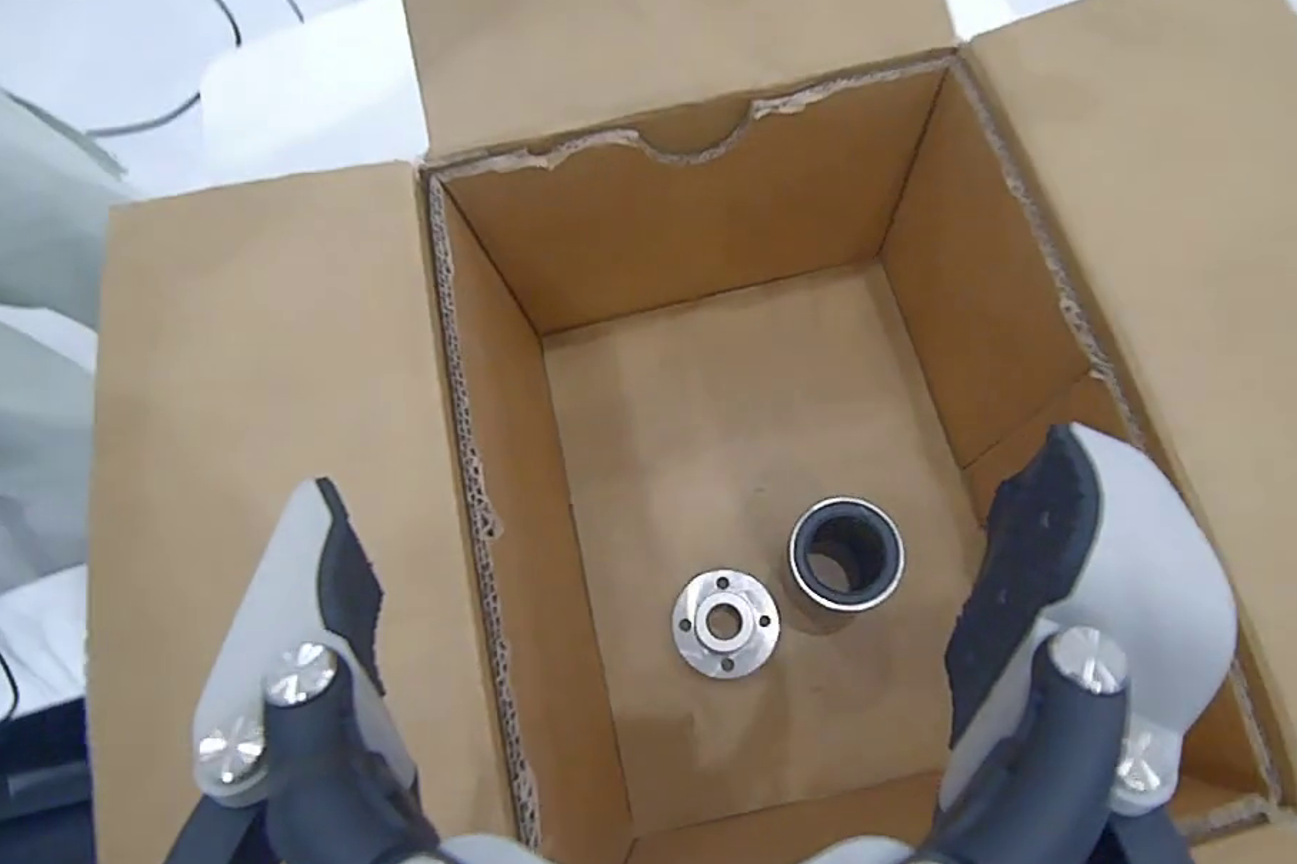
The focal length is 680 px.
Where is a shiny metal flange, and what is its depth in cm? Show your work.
Position in the image: (727, 623)
Edges: (672, 625), (780, 625)
Size in the image = 780 − 672 = 108 px
True size ≈ 5.8 cm
Distance from the camera = focal length × true size ÷ size in the image = 680 × 5.8 ÷ 108 = 36.5 cm
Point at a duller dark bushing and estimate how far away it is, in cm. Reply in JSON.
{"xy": [847, 551], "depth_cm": 33.6}
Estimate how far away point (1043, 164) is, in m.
0.253
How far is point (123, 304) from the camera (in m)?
0.243
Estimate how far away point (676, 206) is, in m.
0.329
